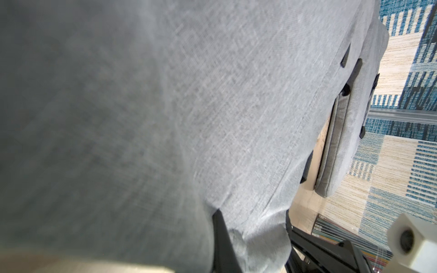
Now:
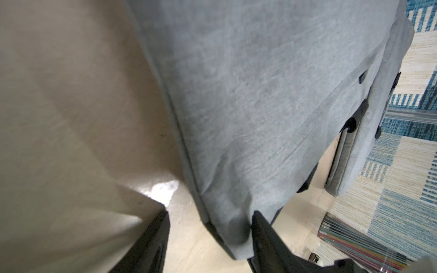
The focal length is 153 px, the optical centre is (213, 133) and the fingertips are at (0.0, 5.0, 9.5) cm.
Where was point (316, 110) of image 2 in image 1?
[304, 114]
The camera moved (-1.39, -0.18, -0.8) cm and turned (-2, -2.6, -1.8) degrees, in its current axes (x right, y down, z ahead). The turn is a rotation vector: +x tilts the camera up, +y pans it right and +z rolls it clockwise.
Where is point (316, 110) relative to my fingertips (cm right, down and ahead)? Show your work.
Same point in image 1: (304, 114)
Lens distortion: small
Without the rotation = (304, 114) rotated by (2, 2.6, 1.8) degrees = (315, 111)
Shift in x = 315 − 316 = -1 px, too small to triangulate
Estimated depth ≈ 13.0 cm
Right of the camera = (x − centre x) × depth ÷ focal length = (316 − 213) × 13.0 ÷ 153 = 8.8 cm
Down from the camera = (y − centre y) × depth ÷ focal length = (110 − 133) × 13.0 ÷ 153 = -2.0 cm
From the fingertips = (right, down, depth) − fingertips = (8.8, -2.0, 13.0) − (0.0, 5.0, 9.5) = (8.8, -7.0, 3.5) cm
Would the fingertips close on that exact spot? no
